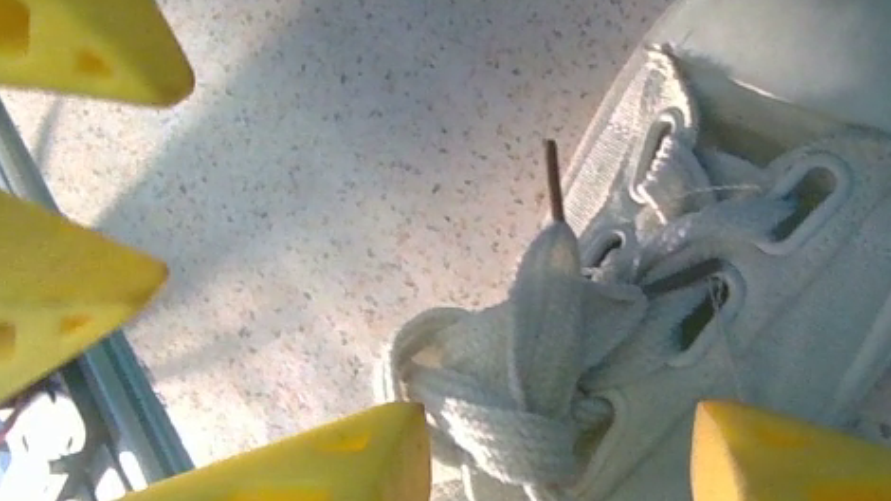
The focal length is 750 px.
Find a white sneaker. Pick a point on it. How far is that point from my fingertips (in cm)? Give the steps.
Where the fingertips would meet: pixel (559, 439), depth ≈ 9.3 cm
White sneaker: pixel (793, 169), depth ≈ 15.4 cm
Forward = object depth − fingertip depth = 15.4 − 9.3 = 6.1 cm
Right of the fingertips ≈ 4.9 cm
Down from the fingertips ≈ -3.3 cm
Total distance = √(forward² + right² + down²) = √(6.1² + 4.9² + (-3.3)²) = 8.5 cm
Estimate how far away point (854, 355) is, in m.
0.155
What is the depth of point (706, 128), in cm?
17.2
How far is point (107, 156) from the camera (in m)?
0.420
